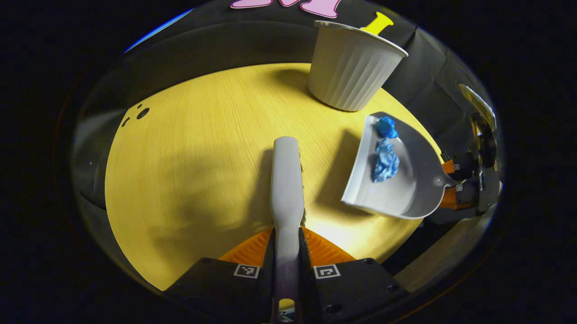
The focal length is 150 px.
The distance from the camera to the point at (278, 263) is 7.7 cm.
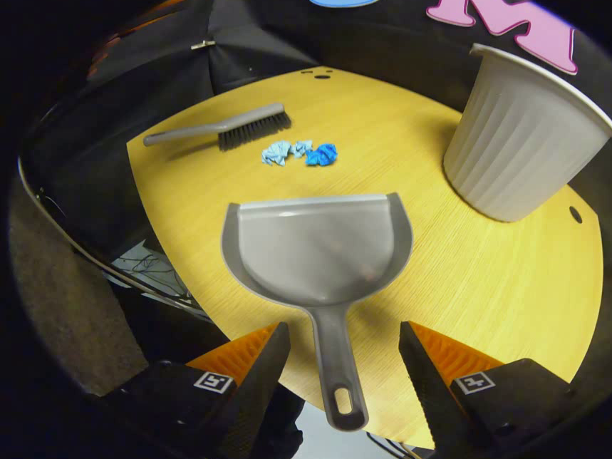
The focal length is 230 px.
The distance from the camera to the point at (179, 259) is 26.3 cm.
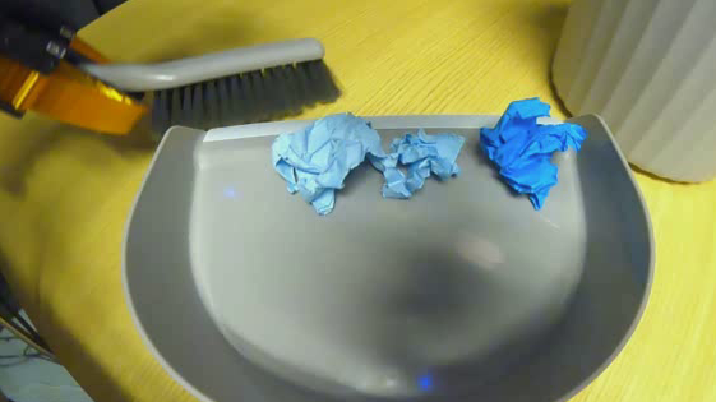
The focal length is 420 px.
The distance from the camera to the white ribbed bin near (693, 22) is 11.7 cm.
